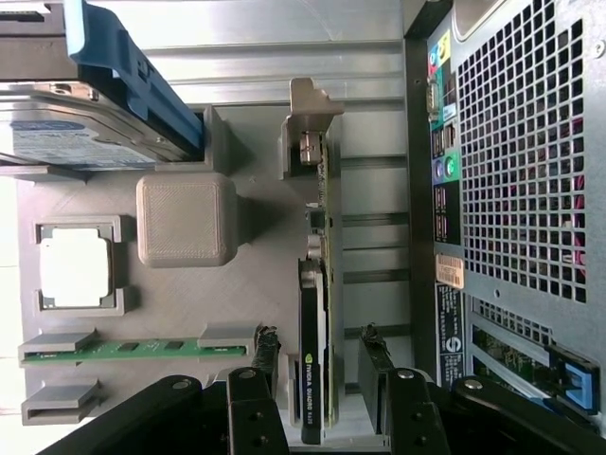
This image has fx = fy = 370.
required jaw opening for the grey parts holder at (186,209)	3.0 centimeters
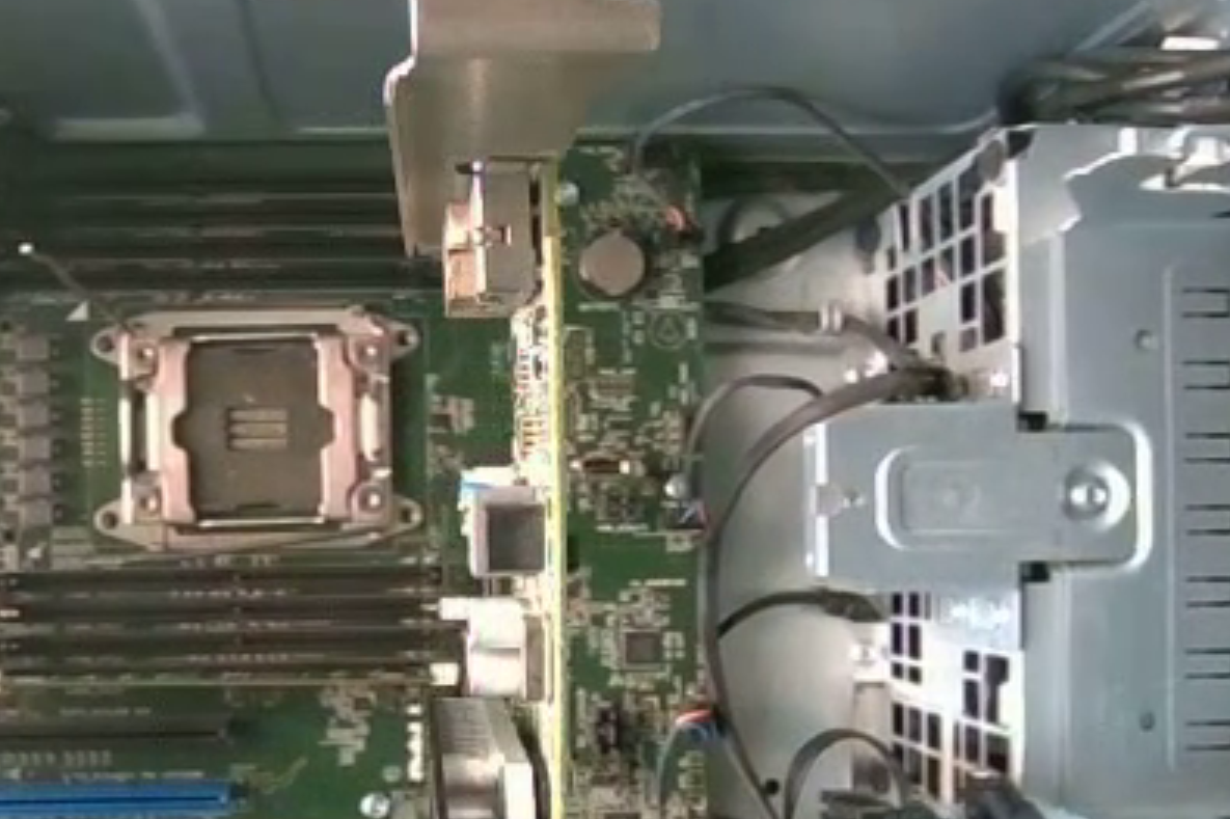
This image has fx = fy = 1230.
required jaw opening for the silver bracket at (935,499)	4.8 centimeters
